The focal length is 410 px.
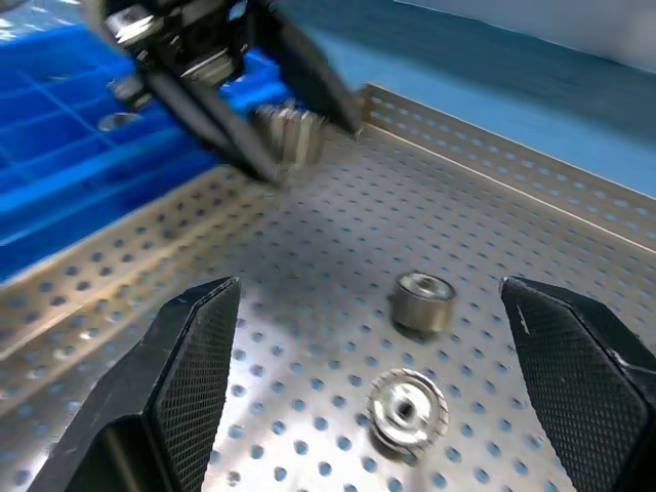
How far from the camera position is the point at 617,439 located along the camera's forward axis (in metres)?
0.06

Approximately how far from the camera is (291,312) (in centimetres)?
25.1

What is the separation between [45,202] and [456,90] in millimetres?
413

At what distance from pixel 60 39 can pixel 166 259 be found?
277mm

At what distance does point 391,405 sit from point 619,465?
139 millimetres

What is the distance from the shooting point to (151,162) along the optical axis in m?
0.27

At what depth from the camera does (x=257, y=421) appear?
20.6 cm

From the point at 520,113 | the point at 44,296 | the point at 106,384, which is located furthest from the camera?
the point at 520,113

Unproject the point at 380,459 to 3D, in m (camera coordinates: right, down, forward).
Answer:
(0.027, 0.103, 0.196)

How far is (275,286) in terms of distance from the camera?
0.865 ft

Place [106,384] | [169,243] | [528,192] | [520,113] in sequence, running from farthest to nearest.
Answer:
[520,113] → [528,192] → [169,243] → [106,384]

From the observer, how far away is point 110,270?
246 mm

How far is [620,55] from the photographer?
51.5cm

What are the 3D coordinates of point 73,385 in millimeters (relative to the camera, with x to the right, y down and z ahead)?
(-135, 73, 211)

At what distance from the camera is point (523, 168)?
0.33 m

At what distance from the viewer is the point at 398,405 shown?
0.628 ft

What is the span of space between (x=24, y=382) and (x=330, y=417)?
16.4 cm

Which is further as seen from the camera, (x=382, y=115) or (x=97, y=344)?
(x=382, y=115)

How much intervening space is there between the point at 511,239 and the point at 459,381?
0.13m

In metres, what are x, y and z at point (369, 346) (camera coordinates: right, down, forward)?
(0.026, 0.058, 0.236)

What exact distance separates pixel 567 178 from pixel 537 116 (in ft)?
0.46

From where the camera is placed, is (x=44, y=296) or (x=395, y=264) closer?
(x=44, y=296)
